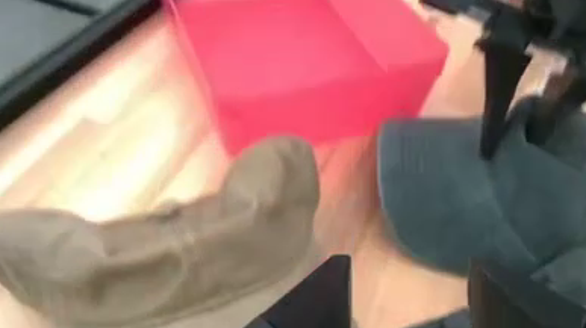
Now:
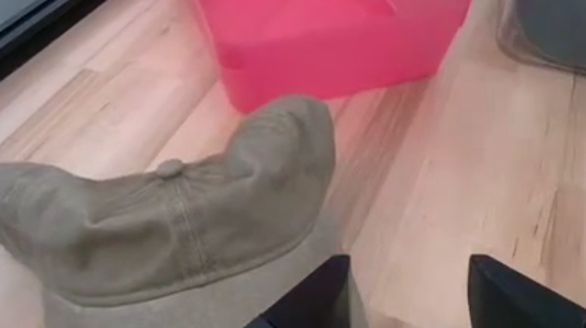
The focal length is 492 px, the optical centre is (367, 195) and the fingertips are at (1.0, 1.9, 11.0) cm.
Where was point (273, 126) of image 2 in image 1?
[266, 164]
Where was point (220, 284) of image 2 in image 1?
[227, 308]
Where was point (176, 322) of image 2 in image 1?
out of view
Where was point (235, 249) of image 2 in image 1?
[239, 274]
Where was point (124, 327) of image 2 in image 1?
out of view
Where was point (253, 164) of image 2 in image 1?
[251, 197]
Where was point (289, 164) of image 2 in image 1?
[281, 196]
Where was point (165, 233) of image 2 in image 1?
[177, 262]
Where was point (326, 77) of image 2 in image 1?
[315, 124]
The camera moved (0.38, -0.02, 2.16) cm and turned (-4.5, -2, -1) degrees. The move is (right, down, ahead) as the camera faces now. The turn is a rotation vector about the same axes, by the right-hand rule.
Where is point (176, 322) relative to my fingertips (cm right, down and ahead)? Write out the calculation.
Same point in image 1: out of view, so can't triangulate
Estimated depth ≈ 20.0 cm
Right of the camera = (x - centre x) × depth / focal length = (176 - 367) × 20.0 / 492 = -7.8 cm
Down from the camera = (y - centre y) × depth / focal length = (322 - 195) × 20.0 / 492 = 5.2 cm
From the fingertips = (right, down, depth) - fingertips = (-7.8, 5.2, 20.0) - (1.0, 1.9, 11.0) = (-8.8, 3.3, 9.0) cm
Between the fingers? no
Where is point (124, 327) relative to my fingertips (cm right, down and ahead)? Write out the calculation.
Same point in image 1: out of view, so can't triangulate
Estimated depth ≈ 20.0 cm
Right of the camera = (x - centre x) × depth / focal length = (124 - 367) × 20.0 / 492 = -9.9 cm
Down from the camera = (y - centre y) × depth / focal length = (327 - 195) × 20.0 / 492 = 5.4 cm
From the fingertips = (right, down, depth) - fingertips = (-9.9, 5.4, 20.0) - (1.0, 1.9, 11.0) = (-10.9, 3.5, 9.0) cm
Between the fingers? no
